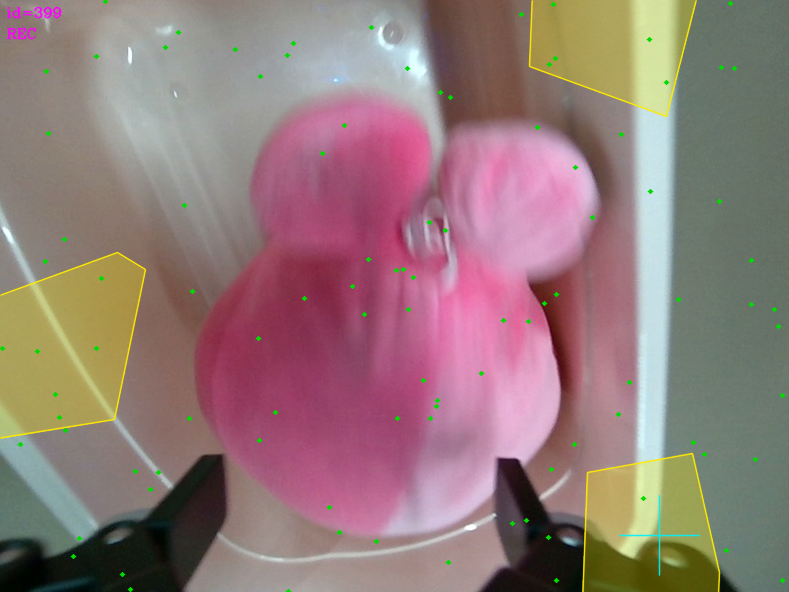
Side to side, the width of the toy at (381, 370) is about 5 inches.
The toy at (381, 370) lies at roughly 7 inches from the camera.
